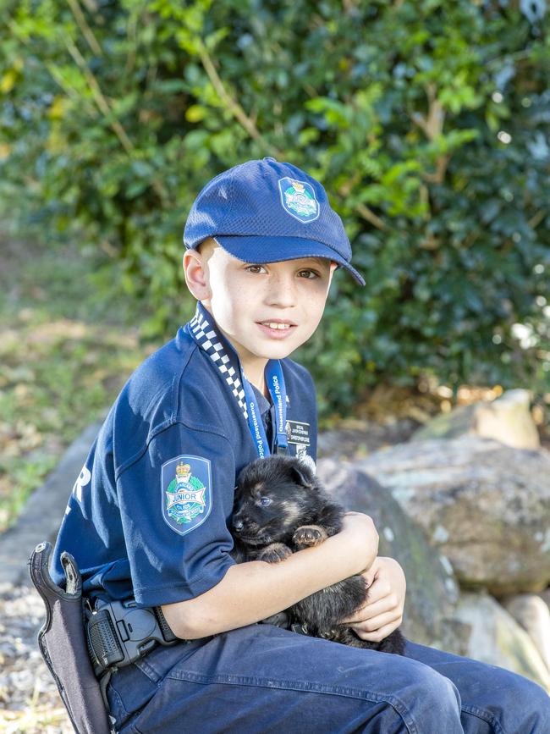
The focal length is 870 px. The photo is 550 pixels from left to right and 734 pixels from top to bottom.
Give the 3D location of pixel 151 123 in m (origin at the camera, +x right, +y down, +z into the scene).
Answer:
(-0.91, -1.80, 6.44)

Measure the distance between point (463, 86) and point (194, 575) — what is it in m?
4.31

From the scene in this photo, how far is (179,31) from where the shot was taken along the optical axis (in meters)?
5.61

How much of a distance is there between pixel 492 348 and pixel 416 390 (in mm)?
1071

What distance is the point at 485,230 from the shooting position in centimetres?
600

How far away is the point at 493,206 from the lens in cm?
573

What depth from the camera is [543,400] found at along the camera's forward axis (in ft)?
21.2

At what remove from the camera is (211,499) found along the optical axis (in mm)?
2129

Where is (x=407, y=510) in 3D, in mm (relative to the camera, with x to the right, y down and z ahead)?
(681, 740, 4480)

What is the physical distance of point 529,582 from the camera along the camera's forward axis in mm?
4793

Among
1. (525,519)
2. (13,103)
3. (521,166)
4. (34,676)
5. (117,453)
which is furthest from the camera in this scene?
(13,103)

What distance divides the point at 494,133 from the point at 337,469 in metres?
3.07

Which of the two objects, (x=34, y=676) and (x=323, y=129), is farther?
(x=323, y=129)

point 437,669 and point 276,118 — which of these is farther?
point 276,118

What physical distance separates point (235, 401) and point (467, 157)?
4.02 metres

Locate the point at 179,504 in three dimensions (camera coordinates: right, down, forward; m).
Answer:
(-0.23, 0.33, 2.08)

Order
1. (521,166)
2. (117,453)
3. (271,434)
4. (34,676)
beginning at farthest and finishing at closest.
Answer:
1. (521,166)
2. (34,676)
3. (271,434)
4. (117,453)

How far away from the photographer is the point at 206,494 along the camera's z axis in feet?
6.94

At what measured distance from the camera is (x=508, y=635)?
4410 mm

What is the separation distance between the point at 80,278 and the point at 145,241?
4577 mm

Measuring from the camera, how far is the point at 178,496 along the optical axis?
209 cm

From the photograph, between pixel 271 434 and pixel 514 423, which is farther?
pixel 514 423

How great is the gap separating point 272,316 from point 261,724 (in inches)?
40.8
